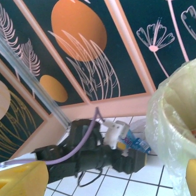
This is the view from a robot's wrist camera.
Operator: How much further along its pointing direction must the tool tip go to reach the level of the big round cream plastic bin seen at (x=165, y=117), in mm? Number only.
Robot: 146
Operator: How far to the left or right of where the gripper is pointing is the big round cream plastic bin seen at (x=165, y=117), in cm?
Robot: right: 7
